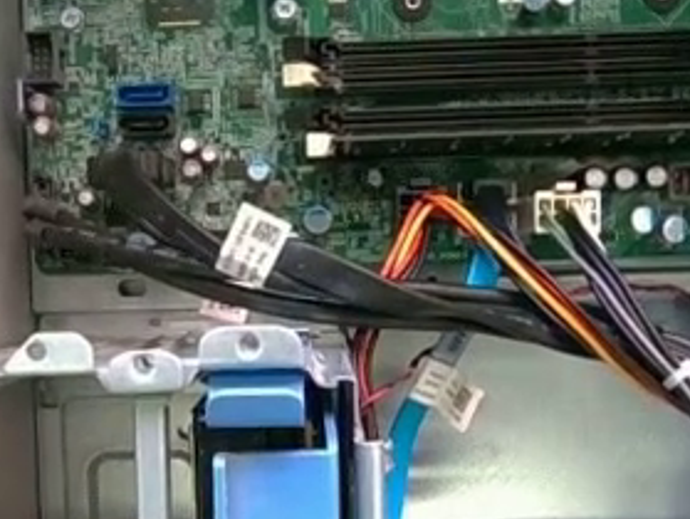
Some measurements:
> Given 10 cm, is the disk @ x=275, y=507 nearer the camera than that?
nope
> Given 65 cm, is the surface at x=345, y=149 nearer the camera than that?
yep
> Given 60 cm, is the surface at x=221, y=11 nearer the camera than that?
yep
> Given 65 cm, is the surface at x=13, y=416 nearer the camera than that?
yep
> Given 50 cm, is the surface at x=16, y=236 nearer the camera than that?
yep
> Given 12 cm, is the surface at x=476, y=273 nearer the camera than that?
nope
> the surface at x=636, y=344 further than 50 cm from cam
nope
